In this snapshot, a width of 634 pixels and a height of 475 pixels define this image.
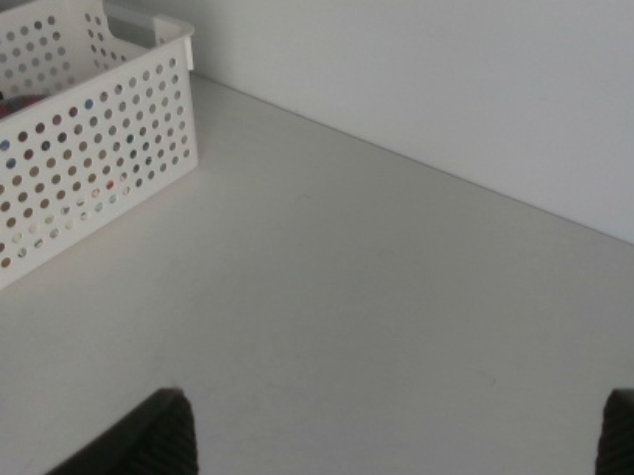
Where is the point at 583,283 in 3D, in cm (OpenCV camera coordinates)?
(22.5, 3.9, 58.4)

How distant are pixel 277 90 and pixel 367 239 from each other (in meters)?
0.261

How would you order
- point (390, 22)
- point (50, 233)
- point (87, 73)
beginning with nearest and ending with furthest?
point (50, 233) < point (390, 22) < point (87, 73)

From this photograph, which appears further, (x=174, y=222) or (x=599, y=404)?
(x=174, y=222)

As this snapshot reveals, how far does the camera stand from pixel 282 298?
0.580m

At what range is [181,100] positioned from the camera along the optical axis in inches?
26.77

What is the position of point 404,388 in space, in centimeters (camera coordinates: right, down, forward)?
(6.3, 11.0, 50.3)

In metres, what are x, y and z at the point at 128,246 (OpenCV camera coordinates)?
(-0.169, 0.008, 0.642)

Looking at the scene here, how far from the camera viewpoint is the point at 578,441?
463 millimetres

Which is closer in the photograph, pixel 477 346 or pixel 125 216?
pixel 477 346

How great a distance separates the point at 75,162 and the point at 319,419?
0.301 meters

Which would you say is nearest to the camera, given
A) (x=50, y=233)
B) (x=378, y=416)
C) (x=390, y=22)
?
(x=378, y=416)

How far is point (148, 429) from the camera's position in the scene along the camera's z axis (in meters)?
0.099

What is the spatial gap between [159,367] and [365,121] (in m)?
0.357

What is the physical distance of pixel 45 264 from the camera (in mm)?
621

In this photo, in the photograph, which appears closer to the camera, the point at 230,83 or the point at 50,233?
the point at 50,233

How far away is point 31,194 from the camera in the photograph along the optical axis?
1.892ft

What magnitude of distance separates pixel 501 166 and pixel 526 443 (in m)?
0.292

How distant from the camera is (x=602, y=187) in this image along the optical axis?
60.8 centimetres

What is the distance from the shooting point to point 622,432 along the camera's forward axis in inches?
4.11

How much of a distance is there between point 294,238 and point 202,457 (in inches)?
9.35

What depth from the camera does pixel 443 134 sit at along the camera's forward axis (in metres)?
0.689

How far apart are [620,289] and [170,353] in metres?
0.370
